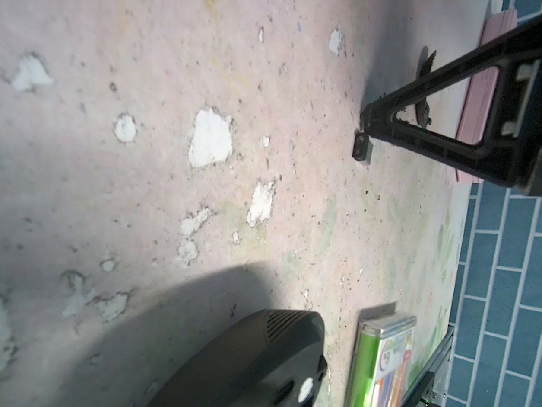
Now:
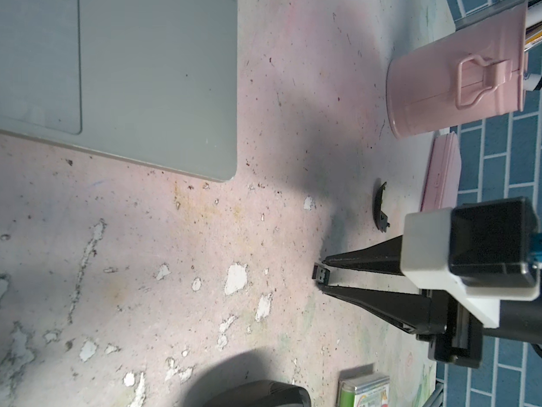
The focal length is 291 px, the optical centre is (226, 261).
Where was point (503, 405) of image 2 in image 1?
[520, 348]
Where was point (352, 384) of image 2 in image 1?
[377, 326]
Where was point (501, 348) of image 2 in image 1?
[525, 288]
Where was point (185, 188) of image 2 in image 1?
out of view
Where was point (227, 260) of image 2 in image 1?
[192, 96]
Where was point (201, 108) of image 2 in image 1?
out of view
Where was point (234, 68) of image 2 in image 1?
out of view
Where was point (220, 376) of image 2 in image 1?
[186, 311]
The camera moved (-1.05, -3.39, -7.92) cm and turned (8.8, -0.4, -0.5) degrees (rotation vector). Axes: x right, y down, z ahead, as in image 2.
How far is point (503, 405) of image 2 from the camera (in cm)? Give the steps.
Match in image 1: (520, 348)
Lens distortion: small, but non-square pixels can throw off triangulation
Estimated depth ≈ 59.2 cm
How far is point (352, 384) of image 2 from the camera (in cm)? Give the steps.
Match in image 1: (377, 326)
Lens distortion: small, but non-square pixels can throw off triangulation
Estimated depth ≈ 29.0 cm
